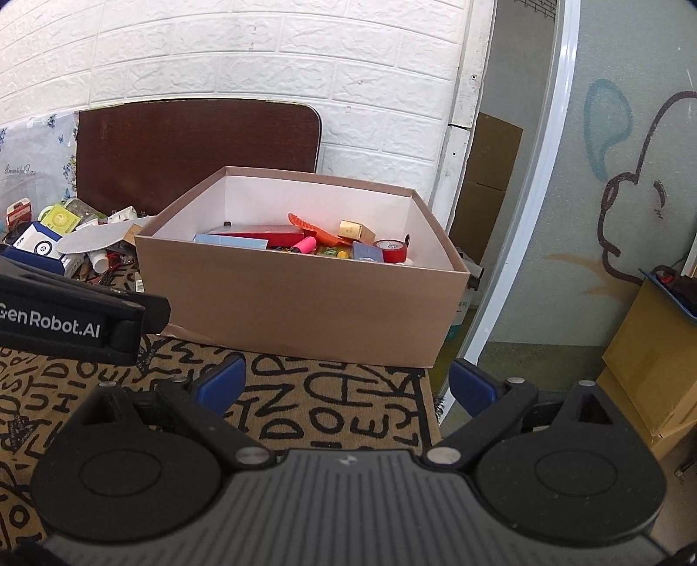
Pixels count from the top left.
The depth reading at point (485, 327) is 0.66 metres.
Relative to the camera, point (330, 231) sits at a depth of 0.51 metres.
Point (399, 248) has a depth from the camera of 0.42 metres.
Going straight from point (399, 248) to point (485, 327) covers 0.36 metres.
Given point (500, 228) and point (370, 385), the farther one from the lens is point (500, 228).
